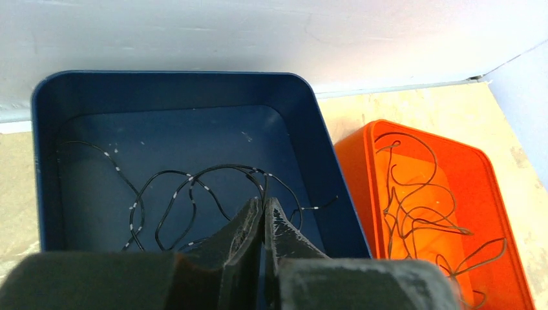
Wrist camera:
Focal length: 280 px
camera-to-spot at x=313, y=197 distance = 9.8 inches
depth difference (the spot at x=505, y=268 farther than the spot at x=223, y=18) = 4.7 inches
Euclidean distance the navy tray at x=168, y=77 to the spot at x=223, y=18 = 2.1 inches
range to the navy tray at x=168, y=77 = 7.2 inches
depth offset the spot at x=317, y=85 relative to the spot at x=320, y=35 = 3.6 inches
